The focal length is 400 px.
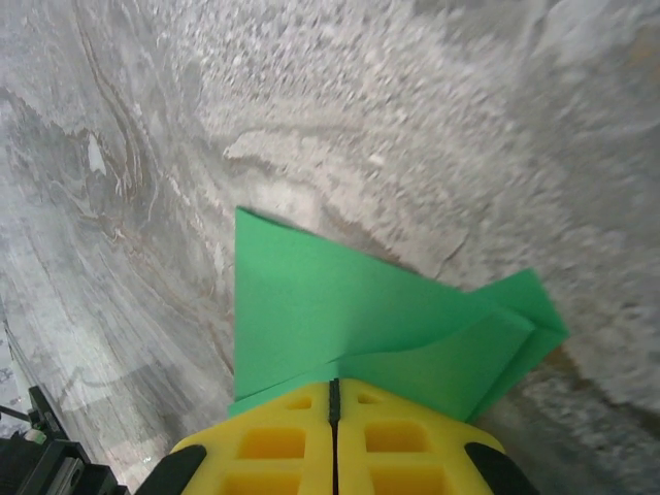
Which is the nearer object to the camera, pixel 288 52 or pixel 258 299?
pixel 288 52

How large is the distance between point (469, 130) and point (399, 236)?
0.02m

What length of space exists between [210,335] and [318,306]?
0.195ft

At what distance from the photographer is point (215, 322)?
0.14 metres

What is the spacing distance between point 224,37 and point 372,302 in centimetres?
7.5

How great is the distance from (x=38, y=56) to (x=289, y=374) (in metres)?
0.22

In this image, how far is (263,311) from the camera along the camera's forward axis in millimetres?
114

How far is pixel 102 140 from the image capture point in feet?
0.57

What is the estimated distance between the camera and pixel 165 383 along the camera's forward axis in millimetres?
181

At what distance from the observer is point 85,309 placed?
0.26m

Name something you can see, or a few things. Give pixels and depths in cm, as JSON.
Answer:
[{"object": "folded green paper", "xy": [330, 299], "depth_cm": 9.3}]

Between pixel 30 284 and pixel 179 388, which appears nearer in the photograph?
pixel 179 388

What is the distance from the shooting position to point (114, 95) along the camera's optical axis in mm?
154

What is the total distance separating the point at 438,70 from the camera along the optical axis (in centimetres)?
6.4

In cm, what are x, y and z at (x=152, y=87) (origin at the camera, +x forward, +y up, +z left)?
(13.2, 5.3, 5.9)

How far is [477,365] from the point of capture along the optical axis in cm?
7.1

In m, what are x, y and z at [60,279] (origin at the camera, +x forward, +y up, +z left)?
(0.293, -0.023, 0.199)

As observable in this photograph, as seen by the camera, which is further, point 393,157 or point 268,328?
point 268,328
